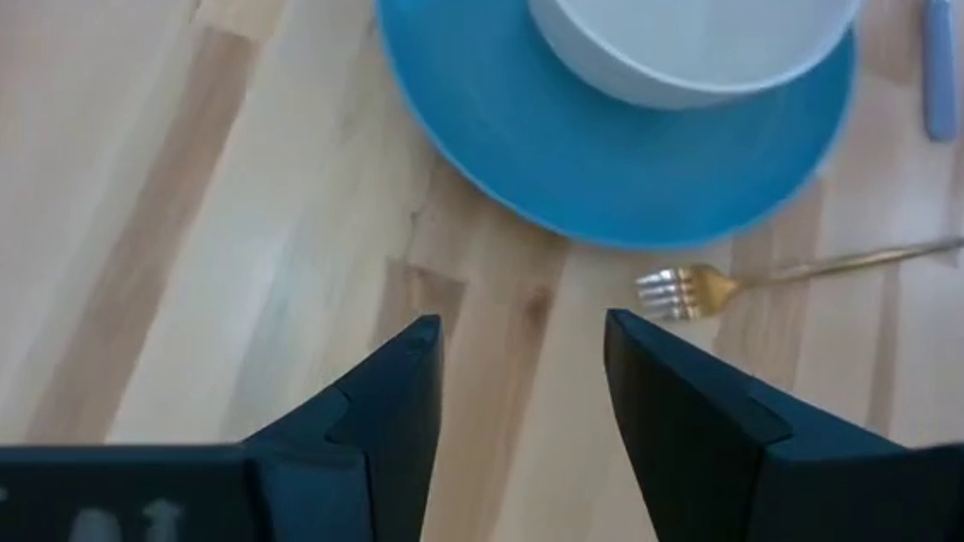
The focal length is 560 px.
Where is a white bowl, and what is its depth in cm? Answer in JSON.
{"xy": [691, 14], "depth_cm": 27.3}
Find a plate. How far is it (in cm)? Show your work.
Pixel: (633, 176)
Endpoints: (382, 32), (816, 167)
Size in the image = √((816 − 382)² + (167 − 32)²) = 455 px
Actual size ≈ 21.8 cm
Depth = focal length × actual size ÷ size in the image = 560 × 21.8 ÷ 455 = 26.8 cm
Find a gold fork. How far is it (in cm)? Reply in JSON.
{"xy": [687, 293], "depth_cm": 28.3}
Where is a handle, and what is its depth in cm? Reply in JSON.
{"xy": [940, 96], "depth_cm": 32.4}
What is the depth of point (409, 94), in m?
0.247
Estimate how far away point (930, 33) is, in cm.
33.0
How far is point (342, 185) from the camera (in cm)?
26.8
